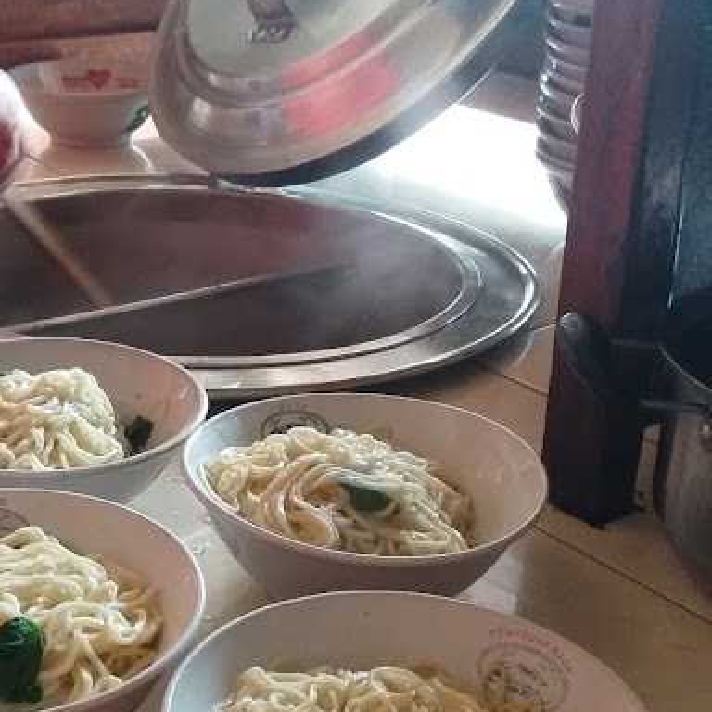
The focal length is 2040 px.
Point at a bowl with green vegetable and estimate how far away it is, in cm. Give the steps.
Pixel: (362, 490)
Opposite edges: (188, 479), (544, 501)
Size in pixels = √((544 − 188)² + (501 − 479)²) = 357 px
Real size ≈ 16.4 cm
Distance = focal length × real size / size in pixels = 2040 × 16.4 / 357 = 93.7 cm
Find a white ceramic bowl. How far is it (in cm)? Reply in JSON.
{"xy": [468, 657], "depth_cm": 83.1}
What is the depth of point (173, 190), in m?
1.521
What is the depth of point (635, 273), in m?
0.981
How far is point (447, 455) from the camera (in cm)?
99.4
